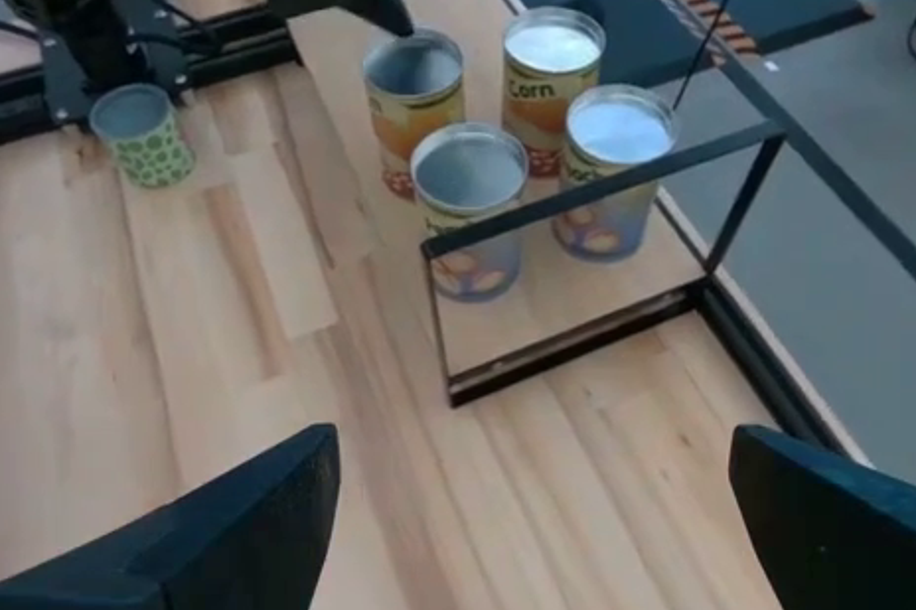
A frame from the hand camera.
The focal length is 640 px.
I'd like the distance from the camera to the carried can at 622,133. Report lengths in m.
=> 0.386 m.
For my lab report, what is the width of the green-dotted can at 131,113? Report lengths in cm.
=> 5.8 cm.
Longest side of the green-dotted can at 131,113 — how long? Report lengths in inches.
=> 3.2 in.
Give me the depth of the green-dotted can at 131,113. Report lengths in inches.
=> 20.6 in.
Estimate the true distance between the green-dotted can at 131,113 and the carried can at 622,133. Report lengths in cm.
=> 40.3 cm.
